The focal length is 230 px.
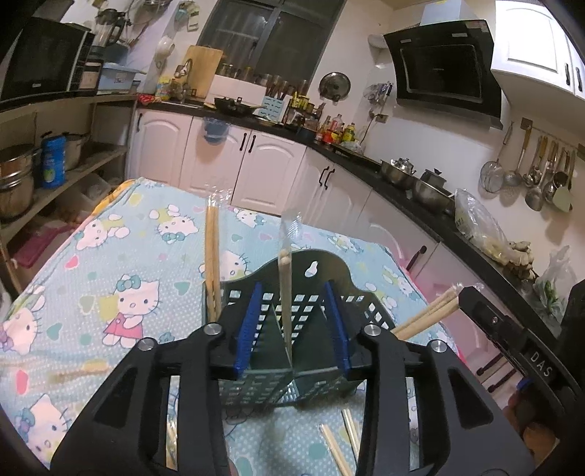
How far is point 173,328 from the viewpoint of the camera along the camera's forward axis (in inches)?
9.00

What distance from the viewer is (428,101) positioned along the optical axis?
1.074m

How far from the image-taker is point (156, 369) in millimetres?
56

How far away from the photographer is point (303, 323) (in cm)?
22.3

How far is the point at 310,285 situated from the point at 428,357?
14.1 centimetres

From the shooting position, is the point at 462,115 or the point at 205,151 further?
the point at 205,151

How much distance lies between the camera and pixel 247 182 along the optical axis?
1565 mm

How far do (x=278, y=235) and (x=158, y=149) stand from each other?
4.167 ft

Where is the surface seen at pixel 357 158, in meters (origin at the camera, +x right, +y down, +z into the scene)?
(0.356, -0.406, 1.144)

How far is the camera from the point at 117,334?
0.182 m

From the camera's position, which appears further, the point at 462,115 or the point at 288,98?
the point at 288,98

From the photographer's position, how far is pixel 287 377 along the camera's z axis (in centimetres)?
14.0

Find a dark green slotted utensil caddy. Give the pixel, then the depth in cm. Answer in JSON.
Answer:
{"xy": [314, 266], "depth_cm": 18.9}

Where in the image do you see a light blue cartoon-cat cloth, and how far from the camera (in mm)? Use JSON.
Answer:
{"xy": [127, 256], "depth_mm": 287}

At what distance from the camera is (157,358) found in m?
0.060

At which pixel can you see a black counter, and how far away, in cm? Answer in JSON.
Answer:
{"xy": [418, 210], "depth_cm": 61.6}

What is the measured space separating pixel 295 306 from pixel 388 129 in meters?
1.775

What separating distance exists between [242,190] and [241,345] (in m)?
1.597

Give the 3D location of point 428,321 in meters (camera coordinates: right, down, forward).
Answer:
(0.119, 0.077, 0.160)
